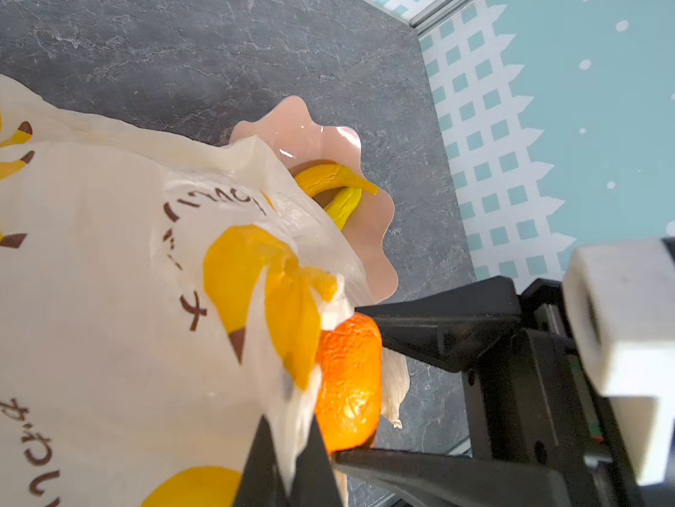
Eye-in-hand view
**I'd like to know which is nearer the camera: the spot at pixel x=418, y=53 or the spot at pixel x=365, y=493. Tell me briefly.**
I'd say the spot at pixel x=365, y=493.

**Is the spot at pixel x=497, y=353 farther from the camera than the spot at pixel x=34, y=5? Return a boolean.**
False

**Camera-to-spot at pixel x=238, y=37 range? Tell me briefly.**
That's 46.6 cm.

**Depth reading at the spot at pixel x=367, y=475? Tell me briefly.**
17.0 cm.

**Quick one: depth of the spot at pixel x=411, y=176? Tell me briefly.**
Around 69.4 cm.

